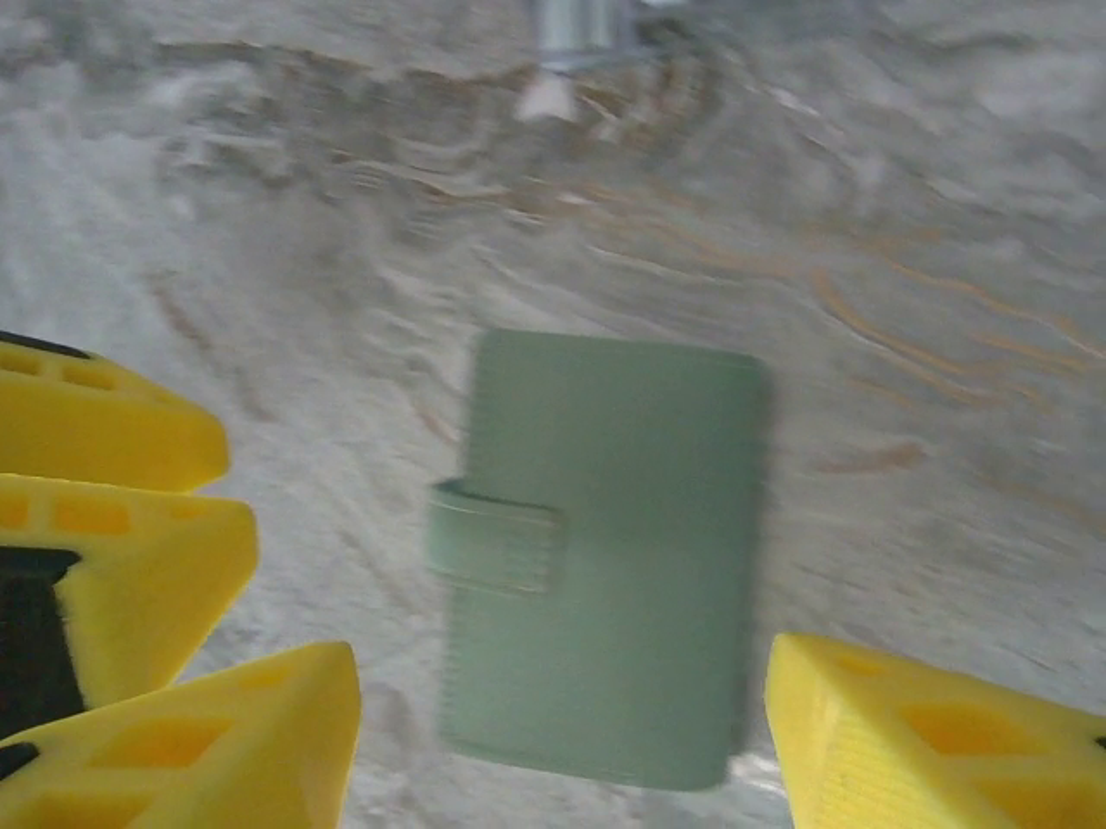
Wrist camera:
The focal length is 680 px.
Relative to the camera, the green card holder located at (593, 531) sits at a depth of 16 centimetres.
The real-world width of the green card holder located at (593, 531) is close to 8 centimetres.
